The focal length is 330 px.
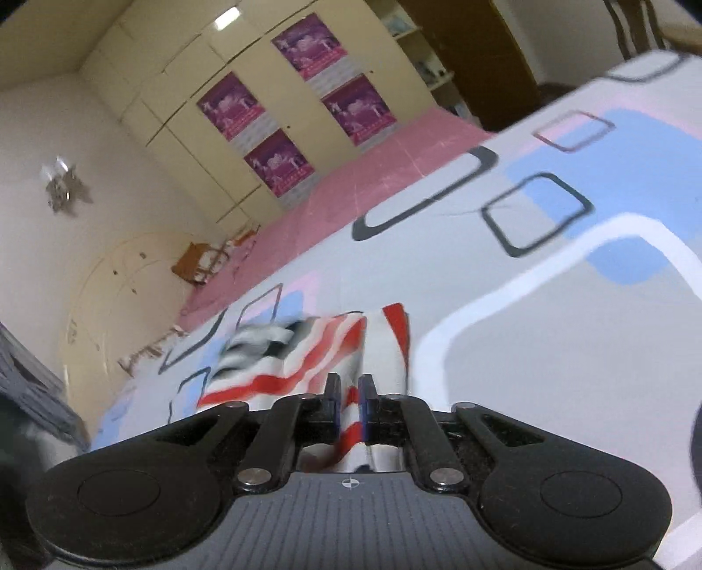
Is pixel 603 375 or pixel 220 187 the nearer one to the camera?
pixel 603 375

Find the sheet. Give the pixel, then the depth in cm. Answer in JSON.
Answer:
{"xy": [548, 307], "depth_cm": 22.5}

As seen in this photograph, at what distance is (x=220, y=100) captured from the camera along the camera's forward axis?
199.8 centimetres

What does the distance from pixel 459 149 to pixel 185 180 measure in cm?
223.3

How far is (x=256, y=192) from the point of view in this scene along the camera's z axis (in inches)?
98.71

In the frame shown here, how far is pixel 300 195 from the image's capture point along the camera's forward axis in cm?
256.2

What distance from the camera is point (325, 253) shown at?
54.5 centimetres

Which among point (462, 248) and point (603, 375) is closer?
point (603, 375)

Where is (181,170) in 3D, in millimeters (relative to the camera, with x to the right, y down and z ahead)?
(-1432, -1122, 2298)

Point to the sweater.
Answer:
(302, 360)

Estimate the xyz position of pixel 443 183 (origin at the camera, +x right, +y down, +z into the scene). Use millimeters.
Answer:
(136, -184, 461)

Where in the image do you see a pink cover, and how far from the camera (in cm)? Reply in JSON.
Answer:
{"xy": [364, 184], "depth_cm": 148.3}

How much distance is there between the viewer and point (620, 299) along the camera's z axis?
0.184 metres

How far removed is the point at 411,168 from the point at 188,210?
1.937m

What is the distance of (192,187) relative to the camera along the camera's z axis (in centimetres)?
239.8

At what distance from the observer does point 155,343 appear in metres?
1.427

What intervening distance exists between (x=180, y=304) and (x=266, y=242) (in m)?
0.680

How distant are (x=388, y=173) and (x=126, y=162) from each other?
2018mm

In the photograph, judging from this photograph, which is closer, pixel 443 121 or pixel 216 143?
pixel 443 121

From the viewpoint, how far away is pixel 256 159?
2340mm
